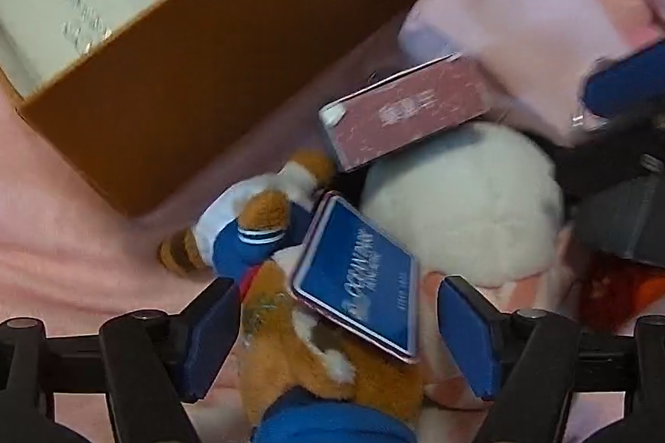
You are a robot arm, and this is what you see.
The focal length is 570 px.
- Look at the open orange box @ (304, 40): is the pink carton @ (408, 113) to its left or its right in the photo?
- Right
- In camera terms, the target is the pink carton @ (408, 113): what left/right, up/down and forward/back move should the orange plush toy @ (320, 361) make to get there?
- Right 2.8 centimetres, up 6.3 centimetres, forward 6.7 centimetres
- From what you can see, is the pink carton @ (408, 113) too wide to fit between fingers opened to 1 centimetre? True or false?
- True
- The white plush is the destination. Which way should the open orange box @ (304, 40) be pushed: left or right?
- Right
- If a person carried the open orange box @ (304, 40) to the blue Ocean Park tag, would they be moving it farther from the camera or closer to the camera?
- Closer
